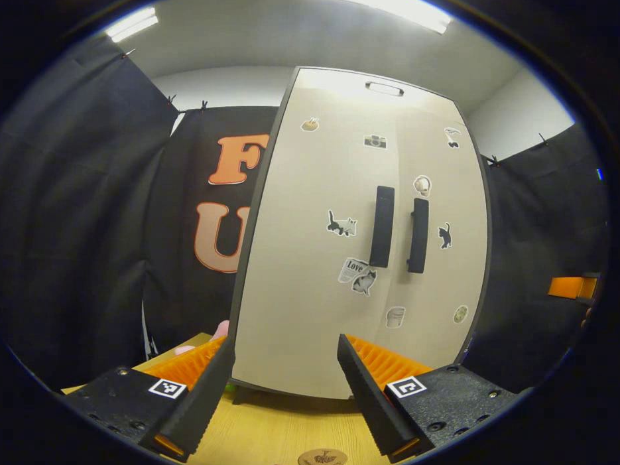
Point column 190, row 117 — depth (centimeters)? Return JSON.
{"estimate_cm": 90.1}
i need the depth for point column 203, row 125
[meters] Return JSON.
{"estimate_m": 0.906}
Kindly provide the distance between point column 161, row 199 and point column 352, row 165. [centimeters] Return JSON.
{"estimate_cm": 92.0}
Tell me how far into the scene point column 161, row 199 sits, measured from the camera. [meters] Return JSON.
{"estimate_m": 0.824}
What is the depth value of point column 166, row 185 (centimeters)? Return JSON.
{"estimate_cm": 83.7}
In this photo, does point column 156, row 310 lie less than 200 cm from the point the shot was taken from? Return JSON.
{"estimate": true}
